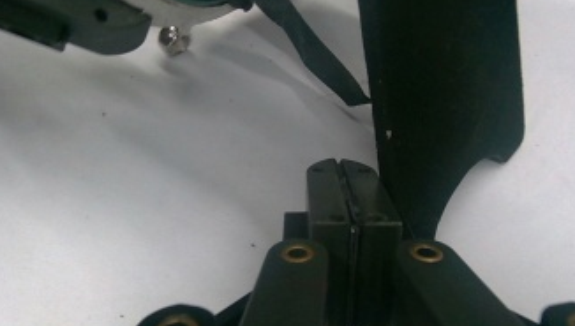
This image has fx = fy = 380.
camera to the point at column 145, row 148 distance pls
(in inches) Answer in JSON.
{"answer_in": 5.3}
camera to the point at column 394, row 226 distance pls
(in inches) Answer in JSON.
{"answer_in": 2.7}
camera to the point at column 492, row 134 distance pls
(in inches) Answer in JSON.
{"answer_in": 4.2}
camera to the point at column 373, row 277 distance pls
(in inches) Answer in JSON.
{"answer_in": 2.8}
